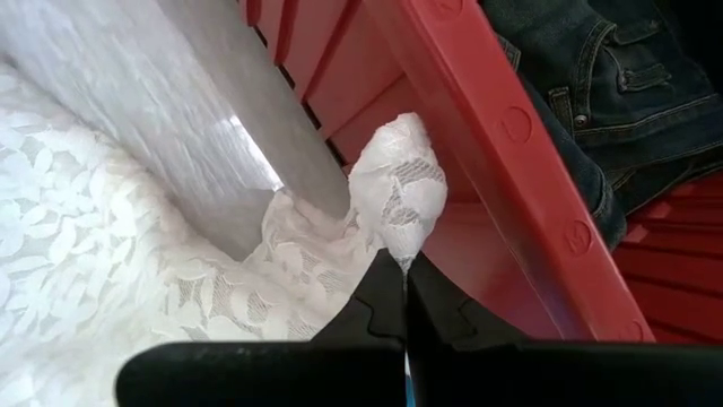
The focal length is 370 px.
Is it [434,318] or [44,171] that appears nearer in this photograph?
[434,318]

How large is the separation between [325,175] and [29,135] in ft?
0.651

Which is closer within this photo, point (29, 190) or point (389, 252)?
point (389, 252)

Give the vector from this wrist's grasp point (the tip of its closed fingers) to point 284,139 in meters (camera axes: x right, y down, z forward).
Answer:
(-0.076, -0.071, 0.188)

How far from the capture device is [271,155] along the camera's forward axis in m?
0.294

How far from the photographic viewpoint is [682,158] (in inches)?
11.32

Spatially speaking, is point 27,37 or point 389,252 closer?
point 389,252

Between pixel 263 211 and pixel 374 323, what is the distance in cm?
24.1

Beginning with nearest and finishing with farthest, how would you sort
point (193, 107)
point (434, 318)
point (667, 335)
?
point (434, 318)
point (667, 335)
point (193, 107)

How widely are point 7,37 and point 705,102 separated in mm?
503

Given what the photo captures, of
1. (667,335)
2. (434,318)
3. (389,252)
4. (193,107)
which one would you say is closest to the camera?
(434,318)

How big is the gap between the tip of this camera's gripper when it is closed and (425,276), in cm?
2.4

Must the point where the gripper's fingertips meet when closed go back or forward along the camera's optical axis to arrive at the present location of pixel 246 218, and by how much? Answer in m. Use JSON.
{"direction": "forward", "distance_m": 0.177}

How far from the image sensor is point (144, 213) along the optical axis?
249 millimetres

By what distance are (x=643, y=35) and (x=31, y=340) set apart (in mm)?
491

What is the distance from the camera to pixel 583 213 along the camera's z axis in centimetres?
9.8

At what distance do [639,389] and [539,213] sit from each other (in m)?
0.064

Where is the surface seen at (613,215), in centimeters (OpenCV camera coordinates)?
(13.6, 0.6, 19.9)

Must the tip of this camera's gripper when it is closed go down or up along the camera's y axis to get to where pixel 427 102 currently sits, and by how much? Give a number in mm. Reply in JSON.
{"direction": "up", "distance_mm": 47}

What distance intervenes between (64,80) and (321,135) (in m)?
0.182

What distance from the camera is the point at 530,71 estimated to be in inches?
9.78

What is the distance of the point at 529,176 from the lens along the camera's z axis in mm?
93

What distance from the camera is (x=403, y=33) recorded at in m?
0.091

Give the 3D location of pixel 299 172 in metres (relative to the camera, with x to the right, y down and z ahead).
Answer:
(-0.053, -0.027, 0.300)

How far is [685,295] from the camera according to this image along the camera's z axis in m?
0.220

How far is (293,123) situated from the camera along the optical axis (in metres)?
0.300

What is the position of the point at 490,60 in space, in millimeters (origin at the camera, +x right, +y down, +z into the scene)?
(31, -36, 90)
